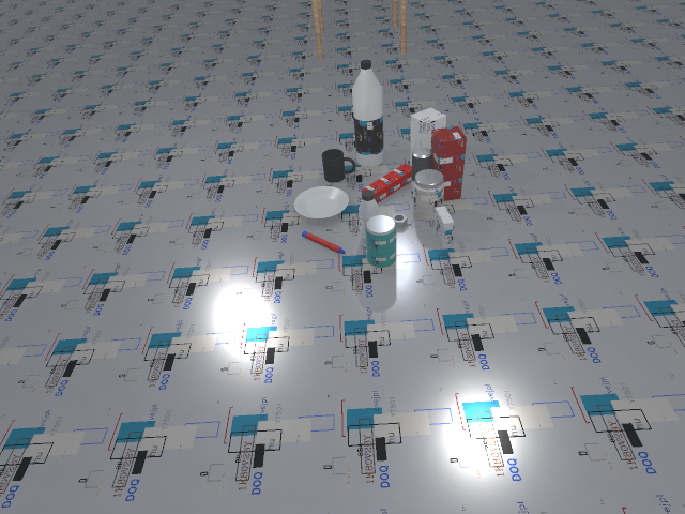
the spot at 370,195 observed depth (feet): 4
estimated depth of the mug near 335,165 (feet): 5
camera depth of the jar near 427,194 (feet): 4
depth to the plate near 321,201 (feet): 5
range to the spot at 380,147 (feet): 5
